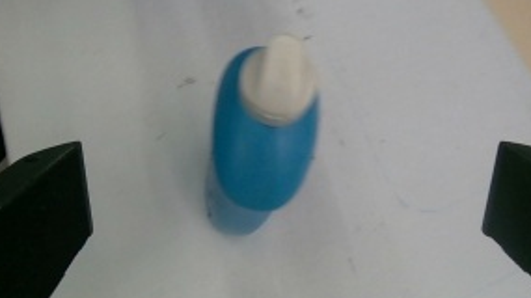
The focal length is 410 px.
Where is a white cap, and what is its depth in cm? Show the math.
Pixel: (278, 81)
Edges: (246, 109), (308, 61)
Apparent size = sqrt((308 - 246)^2 + (109 - 61)^2) = 78 px
True size ≈ 3.2 cm
Distance from the camera = focal length * true size / apparent size = 410 * 3.2 / 78 = 16.8 cm
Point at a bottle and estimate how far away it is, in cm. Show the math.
Pixel: (265, 129)
Edges: (212, 130), (316, 140)
Apparent size = sqrt((316 - 212)^2 + (140 - 130)^2) = 104 px
True size ≈ 5.0 cm
Distance from the camera = focal length * true size / apparent size = 410 * 5.0 / 104 = 19.7 cm
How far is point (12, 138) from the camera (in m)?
0.337
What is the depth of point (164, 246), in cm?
32.3
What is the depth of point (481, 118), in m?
0.394
